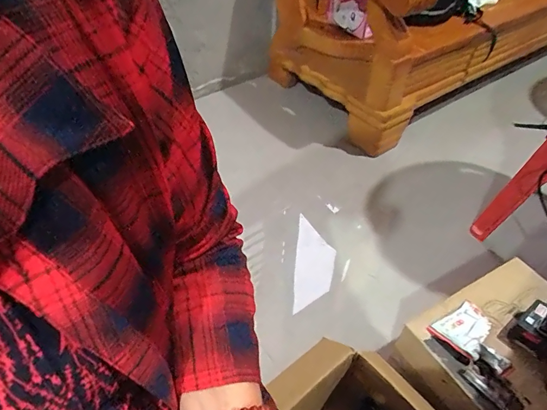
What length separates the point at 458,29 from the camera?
1.65 meters

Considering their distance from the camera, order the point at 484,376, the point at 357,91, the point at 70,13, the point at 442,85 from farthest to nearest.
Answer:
the point at 442,85 > the point at 357,91 > the point at 484,376 > the point at 70,13

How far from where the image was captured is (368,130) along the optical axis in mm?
1433

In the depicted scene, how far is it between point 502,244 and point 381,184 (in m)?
0.41

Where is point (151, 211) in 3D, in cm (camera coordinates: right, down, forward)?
(-7.4, 0.4, 22.7)

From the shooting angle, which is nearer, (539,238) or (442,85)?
(539,238)

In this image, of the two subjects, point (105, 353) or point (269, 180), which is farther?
point (269, 180)

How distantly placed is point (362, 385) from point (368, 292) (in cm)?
43.3

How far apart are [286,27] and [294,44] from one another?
0.234 ft

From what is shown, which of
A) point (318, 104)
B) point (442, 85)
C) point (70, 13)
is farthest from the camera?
point (442, 85)

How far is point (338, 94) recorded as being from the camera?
4.728 feet

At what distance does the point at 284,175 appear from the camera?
1476 millimetres

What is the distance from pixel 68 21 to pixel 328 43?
1.40 metres

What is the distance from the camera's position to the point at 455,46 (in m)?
1.69

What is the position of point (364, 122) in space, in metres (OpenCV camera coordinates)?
(0.331, -0.302, 1.423)

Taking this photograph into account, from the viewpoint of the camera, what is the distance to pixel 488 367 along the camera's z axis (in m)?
0.68

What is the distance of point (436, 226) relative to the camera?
4.142 feet

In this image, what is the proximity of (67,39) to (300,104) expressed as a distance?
164.1cm

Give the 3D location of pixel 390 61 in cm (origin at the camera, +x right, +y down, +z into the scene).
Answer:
(36.8, -45.6, 123.6)

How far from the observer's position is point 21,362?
0.593ft

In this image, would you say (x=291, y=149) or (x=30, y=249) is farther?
(x=291, y=149)

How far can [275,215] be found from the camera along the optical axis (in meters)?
1.51

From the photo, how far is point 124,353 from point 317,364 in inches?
23.18
